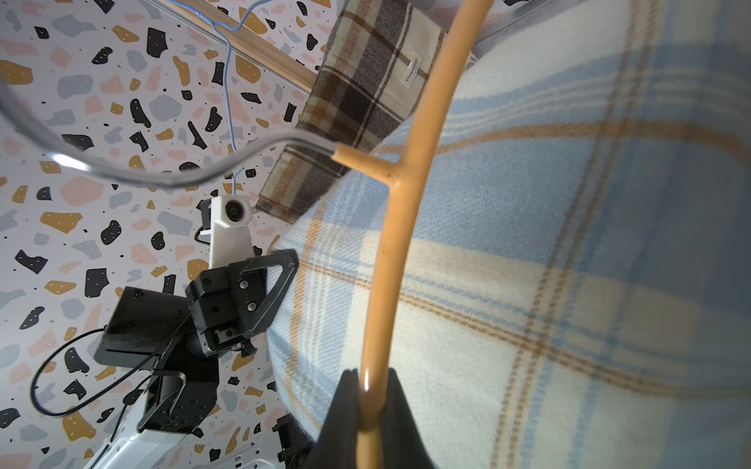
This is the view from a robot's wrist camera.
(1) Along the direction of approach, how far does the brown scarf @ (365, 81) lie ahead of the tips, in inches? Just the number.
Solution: 16.4
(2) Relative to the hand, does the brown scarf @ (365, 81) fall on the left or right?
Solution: left
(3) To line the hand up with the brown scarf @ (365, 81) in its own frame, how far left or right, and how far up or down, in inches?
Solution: 0.4 to the left / 4.0 up
